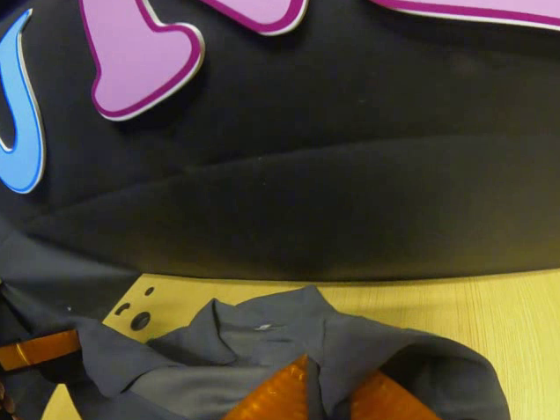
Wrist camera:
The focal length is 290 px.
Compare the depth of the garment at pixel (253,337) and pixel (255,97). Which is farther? garment at pixel (253,337)
